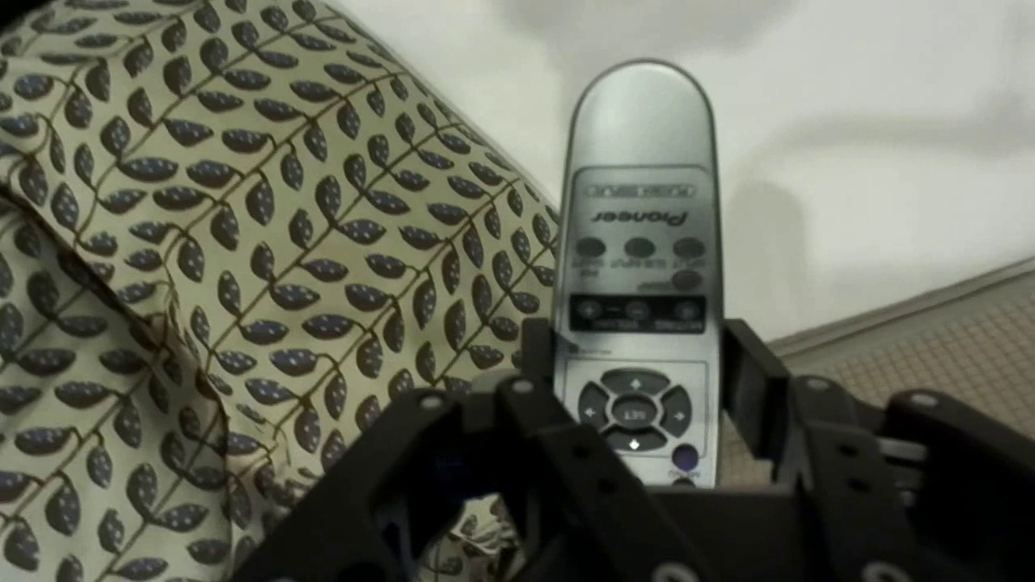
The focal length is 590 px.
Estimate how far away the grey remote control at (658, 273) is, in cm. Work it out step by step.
Real size: about 4.2 cm
Edge pixels: (556, 270), (722, 275)
Size in the image = sqrt((722 - 556)^2 + (275 - 270)^2) = 166 px
Depth = focal length * real size / size in the image = 590 * 4.2 / 166 = 14.9 cm
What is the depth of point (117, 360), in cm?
26.4
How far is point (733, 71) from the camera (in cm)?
30.8
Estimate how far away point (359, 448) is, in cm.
10.4
